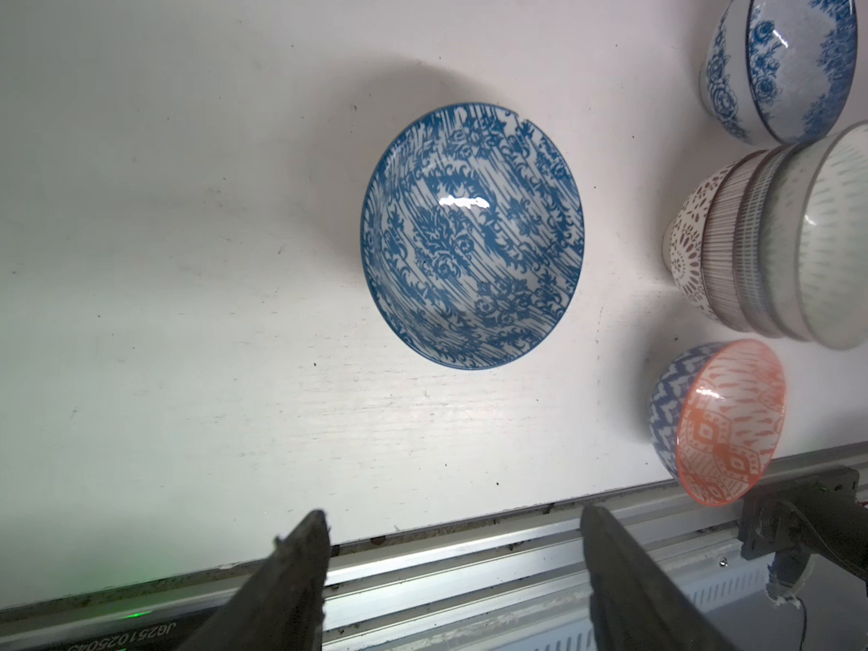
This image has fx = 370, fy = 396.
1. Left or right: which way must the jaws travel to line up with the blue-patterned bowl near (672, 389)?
right
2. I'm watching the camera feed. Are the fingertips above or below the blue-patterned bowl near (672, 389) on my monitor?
below
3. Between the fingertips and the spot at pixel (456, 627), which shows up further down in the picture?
the spot at pixel (456, 627)
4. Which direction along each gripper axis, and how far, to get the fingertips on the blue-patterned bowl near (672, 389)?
right: 149 mm, down: 74 mm, forward: 149 mm
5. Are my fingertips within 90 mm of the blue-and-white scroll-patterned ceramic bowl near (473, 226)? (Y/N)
N
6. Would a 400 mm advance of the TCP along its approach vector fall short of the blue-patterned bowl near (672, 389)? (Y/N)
N
